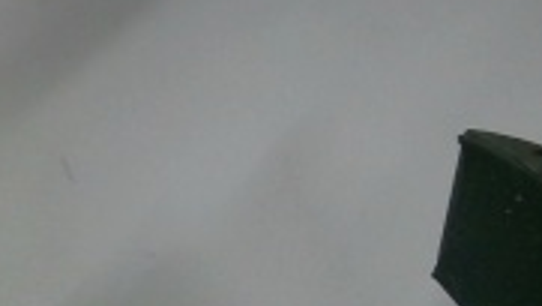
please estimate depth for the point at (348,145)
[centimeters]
16.2
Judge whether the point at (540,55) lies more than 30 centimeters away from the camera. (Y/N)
N.
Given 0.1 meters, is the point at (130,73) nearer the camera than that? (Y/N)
N.
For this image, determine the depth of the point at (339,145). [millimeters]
162
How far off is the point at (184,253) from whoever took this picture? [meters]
0.141
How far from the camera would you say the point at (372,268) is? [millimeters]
148
